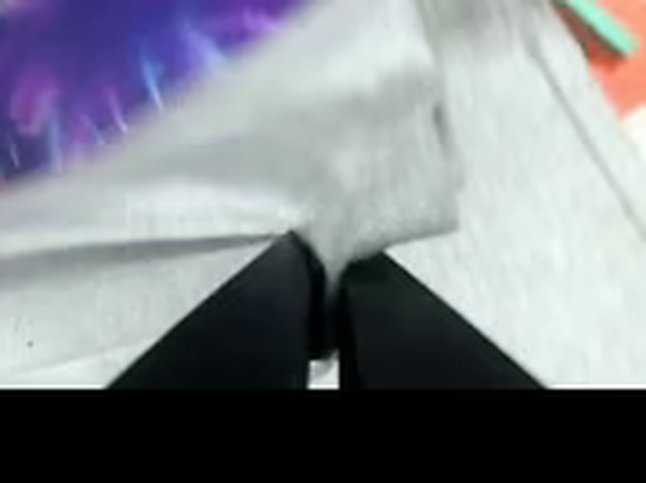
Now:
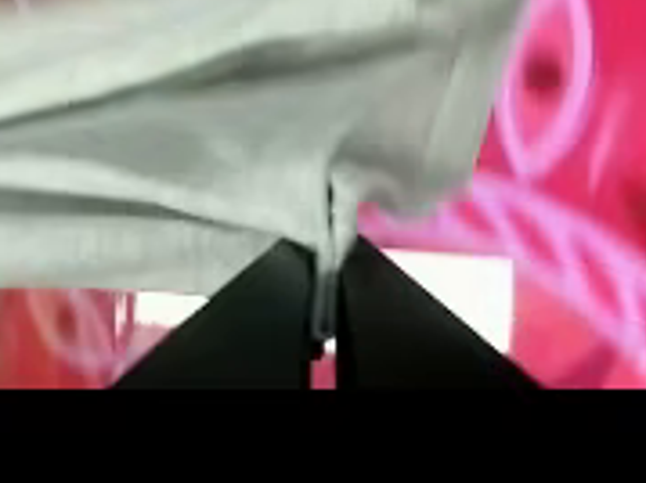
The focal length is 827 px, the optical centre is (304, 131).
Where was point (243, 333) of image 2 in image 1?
on the gripper
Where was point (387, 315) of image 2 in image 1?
on the gripper
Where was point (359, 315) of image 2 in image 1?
on the gripper
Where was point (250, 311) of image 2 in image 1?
on the gripper
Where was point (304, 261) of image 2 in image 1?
on the gripper
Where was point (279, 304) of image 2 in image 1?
on the gripper
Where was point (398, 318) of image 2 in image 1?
on the gripper
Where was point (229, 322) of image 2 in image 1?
on the gripper
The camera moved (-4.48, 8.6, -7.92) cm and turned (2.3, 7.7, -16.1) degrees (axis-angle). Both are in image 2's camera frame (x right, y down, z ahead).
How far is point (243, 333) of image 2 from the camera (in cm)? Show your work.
Match in image 1: it moves with the camera, so can't triangulate
Depth by eye ≈ 11.2 cm
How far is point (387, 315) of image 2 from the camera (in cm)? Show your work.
Match in image 1: it moves with the camera, so can't triangulate
Depth by eye ≈ 11.9 cm
